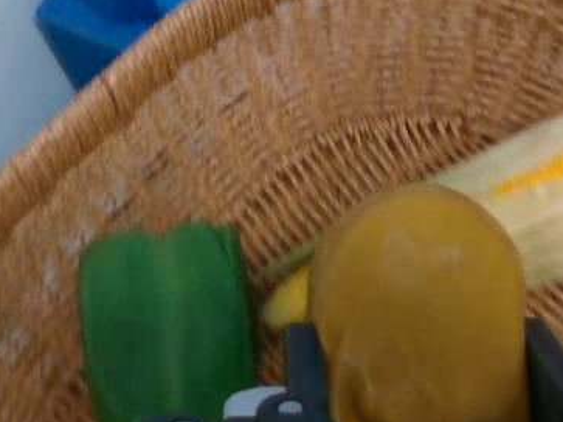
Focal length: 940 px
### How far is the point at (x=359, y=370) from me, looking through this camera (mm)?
175 millimeters

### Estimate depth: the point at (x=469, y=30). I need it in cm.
39.9 centimeters

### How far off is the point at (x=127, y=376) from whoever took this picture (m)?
0.314 meters

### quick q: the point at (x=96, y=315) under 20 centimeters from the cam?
no

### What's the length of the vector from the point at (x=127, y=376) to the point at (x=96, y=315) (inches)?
1.0 inches

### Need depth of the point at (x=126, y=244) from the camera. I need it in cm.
33.2 centimeters

